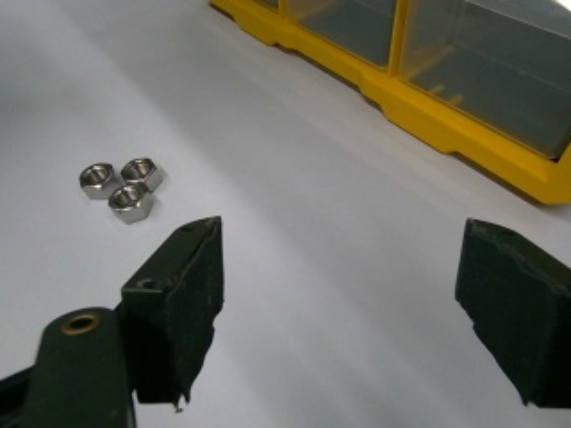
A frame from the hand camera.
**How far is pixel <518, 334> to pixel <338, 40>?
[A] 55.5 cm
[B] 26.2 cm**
[B] 26.2 cm

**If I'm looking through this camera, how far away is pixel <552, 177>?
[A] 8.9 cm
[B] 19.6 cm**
[B] 19.6 cm

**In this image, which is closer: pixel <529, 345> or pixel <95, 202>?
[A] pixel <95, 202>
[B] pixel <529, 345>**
[B] pixel <529, 345>

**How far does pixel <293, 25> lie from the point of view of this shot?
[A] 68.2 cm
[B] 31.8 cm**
[B] 31.8 cm

